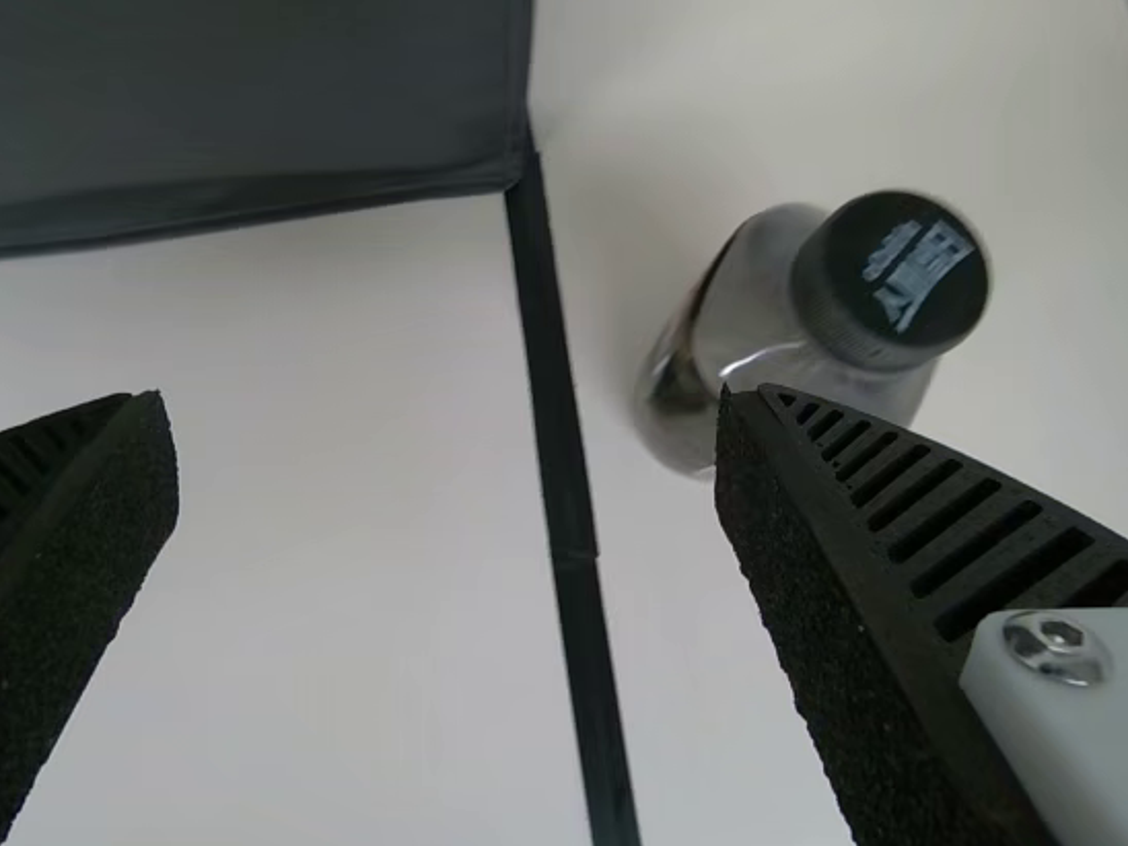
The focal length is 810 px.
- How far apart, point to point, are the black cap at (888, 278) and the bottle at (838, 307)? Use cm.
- Estimated: 1.3 cm.
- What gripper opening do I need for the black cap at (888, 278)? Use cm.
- Probably around 4.1 cm.
